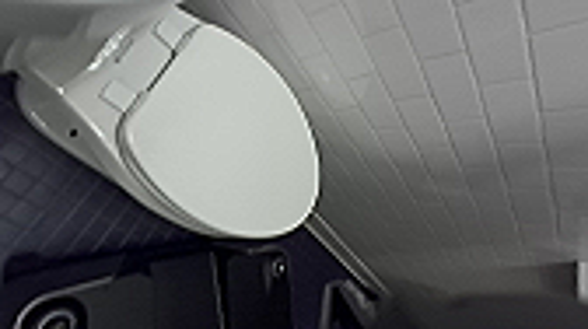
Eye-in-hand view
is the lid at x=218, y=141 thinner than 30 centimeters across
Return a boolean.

false

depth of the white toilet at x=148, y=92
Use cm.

about 49.4 centimeters

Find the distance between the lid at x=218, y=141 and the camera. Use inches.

about 22.1 inches

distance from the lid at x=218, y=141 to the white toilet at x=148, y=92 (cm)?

about 13.7 centimeters

